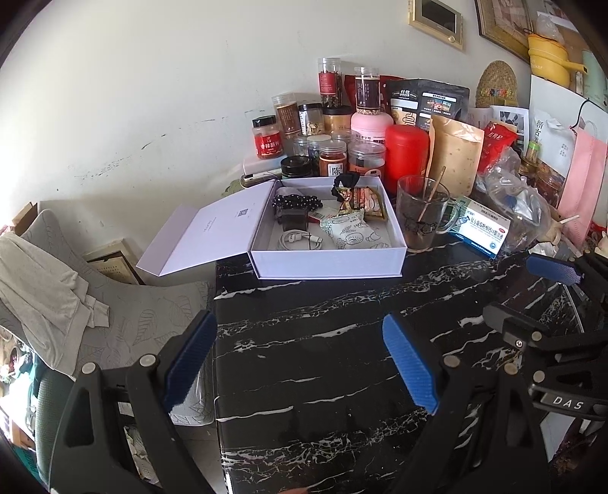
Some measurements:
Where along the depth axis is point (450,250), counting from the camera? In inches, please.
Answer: 14.3in from the camera.
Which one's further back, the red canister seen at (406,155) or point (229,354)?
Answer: The red canister seen at (406,155).
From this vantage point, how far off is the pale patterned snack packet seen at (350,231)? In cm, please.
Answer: The camera is 35.2cm from the pale patterned snack packet seen at (350,231).
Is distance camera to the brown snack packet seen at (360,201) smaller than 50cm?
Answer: yes
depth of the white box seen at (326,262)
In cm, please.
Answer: Approximately 32.9cm.
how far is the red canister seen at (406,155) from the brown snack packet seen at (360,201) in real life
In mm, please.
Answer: I'd say 161mm.
